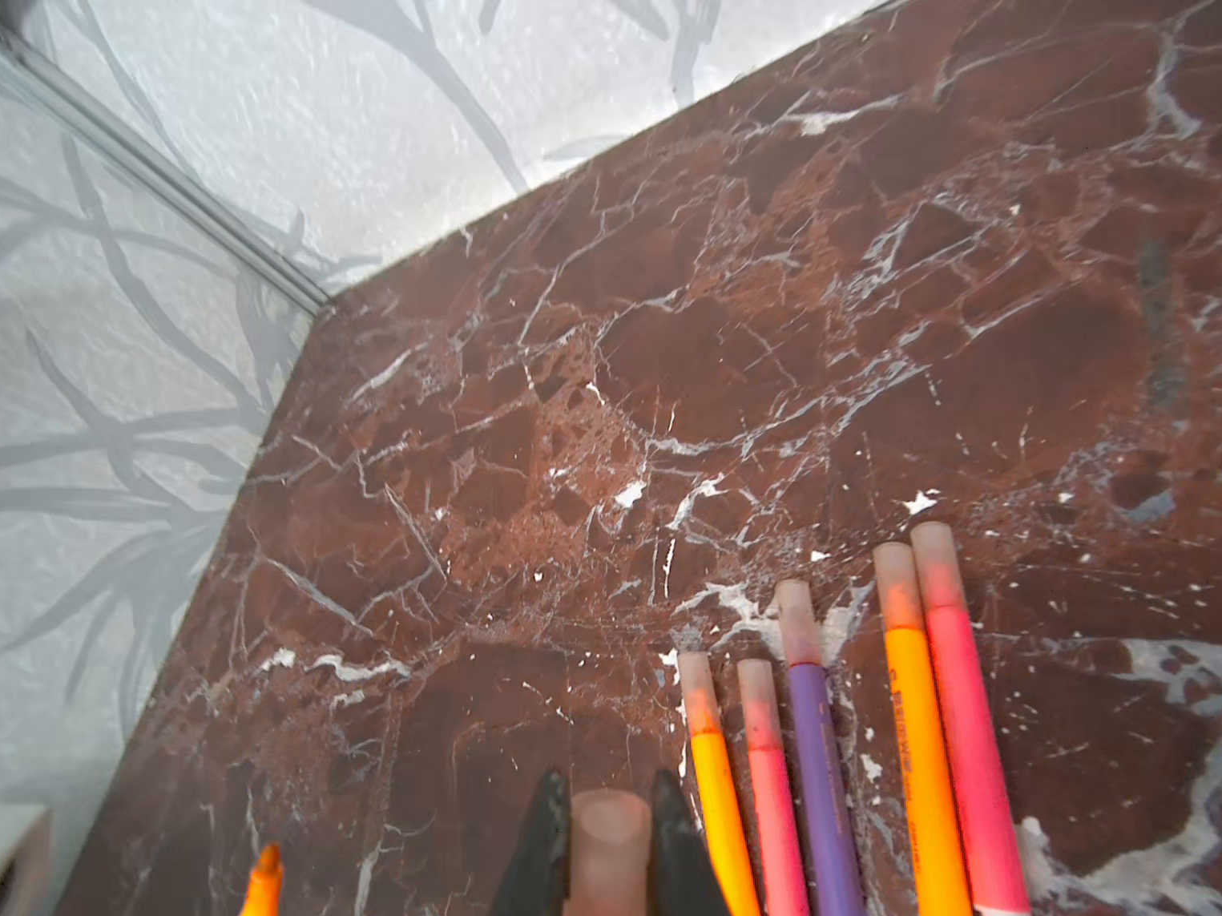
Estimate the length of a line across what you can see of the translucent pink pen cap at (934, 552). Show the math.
Real size ≈ 3.4 cm
Endpoints: (929, 521), (945, 606)
Size in the image = √((945 − 929)² + (606 − 521)²) = 86 px
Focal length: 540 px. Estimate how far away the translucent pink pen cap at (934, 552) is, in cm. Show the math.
Depth = focal length × real size / size in the image = 540 × 3.4 / 86 = 21.3 cm
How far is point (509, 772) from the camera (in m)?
0.302
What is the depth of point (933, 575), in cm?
22.4
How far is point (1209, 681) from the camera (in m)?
0.180
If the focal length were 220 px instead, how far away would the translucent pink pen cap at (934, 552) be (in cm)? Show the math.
Depth = focal length × real size / size in the image = 220 × 3.4 / 86 = 8.7 cm
